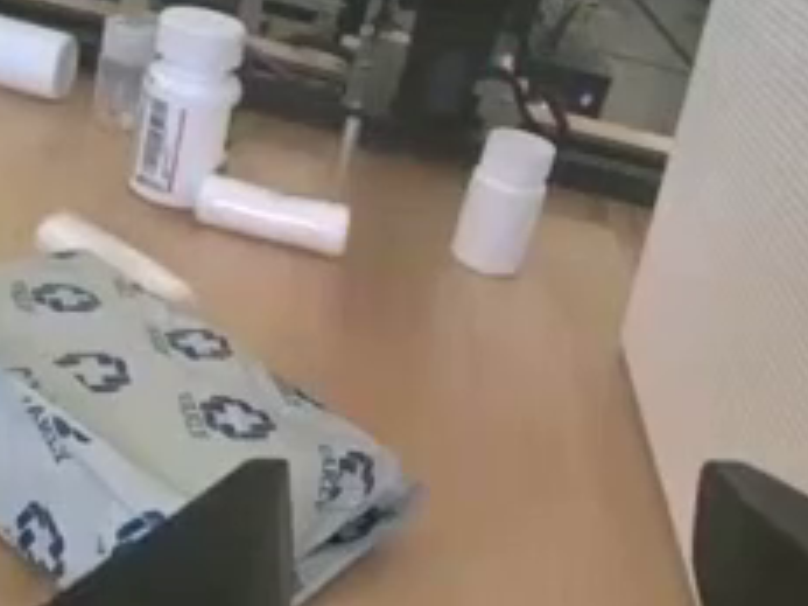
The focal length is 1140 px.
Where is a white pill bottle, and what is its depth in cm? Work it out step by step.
Pixel: (190, 96)
Opposite edges: (165, 205), (211, 11)
Span in pixels = √((211 − 165)² + (205 − 11)²) = 199 px
Physical span ≈ 9.9 cm
Depth = focal length × physical span ÷ span in pixels = 1140 × 9.9 ÷ 199 = 56.7 cm
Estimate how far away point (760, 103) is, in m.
0.41
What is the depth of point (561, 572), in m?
0.40
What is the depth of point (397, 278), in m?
0.58
